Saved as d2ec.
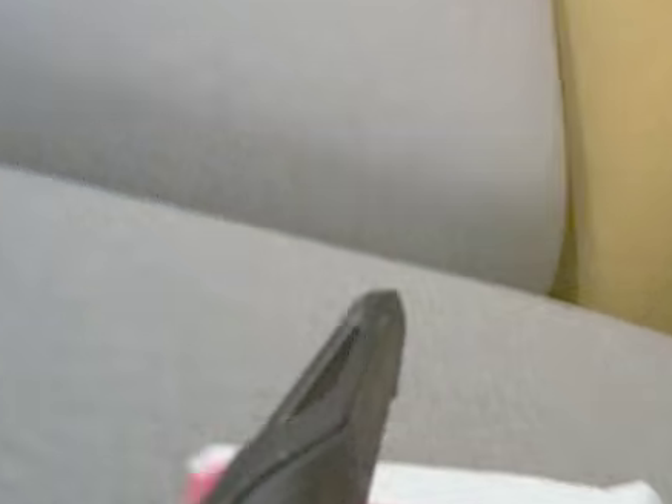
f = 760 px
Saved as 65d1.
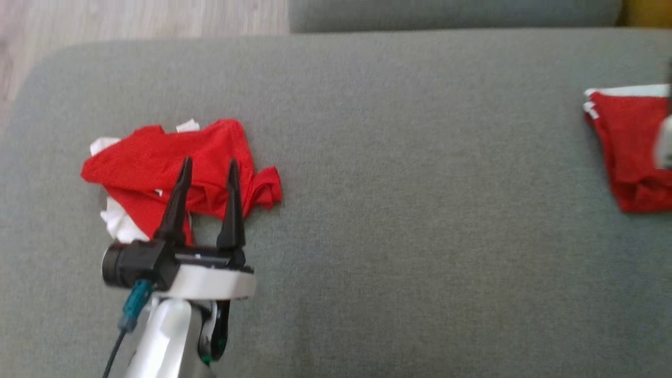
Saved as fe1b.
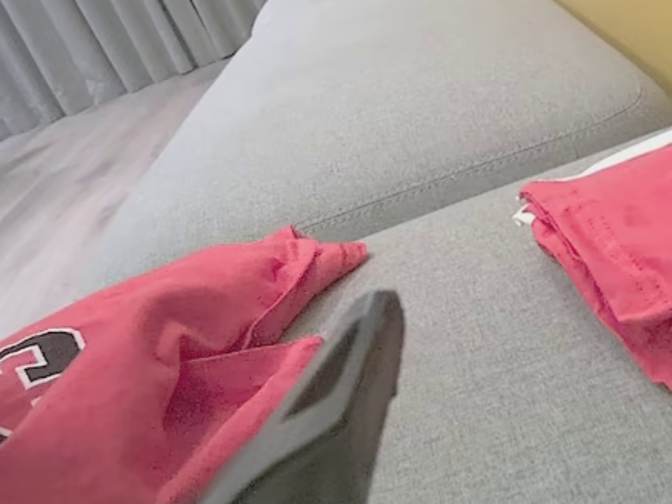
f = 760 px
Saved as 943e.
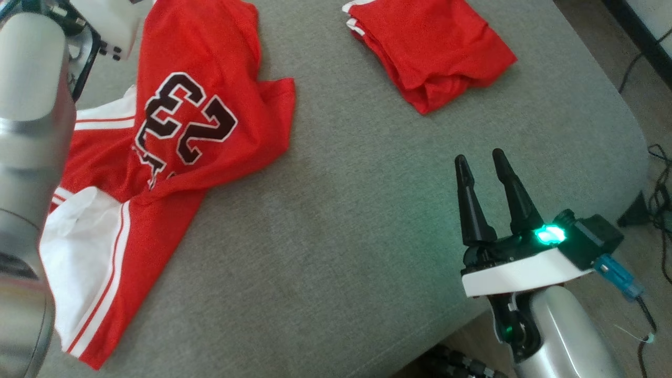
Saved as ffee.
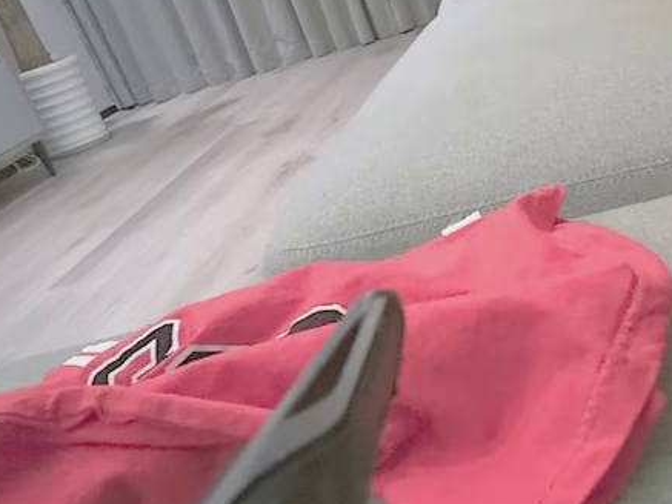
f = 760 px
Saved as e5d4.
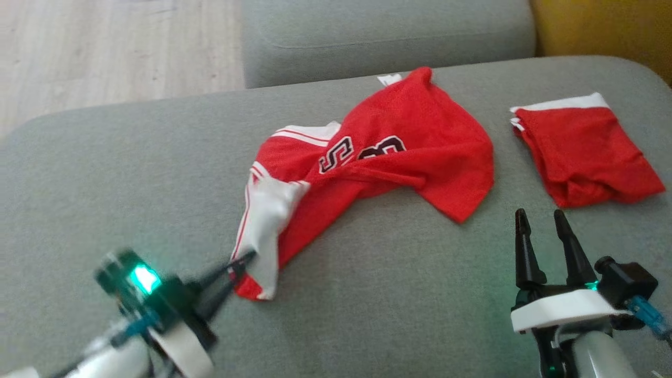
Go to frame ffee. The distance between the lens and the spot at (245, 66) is 3.989 m.
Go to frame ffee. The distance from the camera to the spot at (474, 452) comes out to 0.254 m.
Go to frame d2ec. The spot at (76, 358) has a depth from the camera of 0.273 m.
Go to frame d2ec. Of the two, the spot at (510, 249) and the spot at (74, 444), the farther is the spot at (510, 249).
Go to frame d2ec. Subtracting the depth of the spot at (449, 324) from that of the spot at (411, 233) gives 0.127 m.
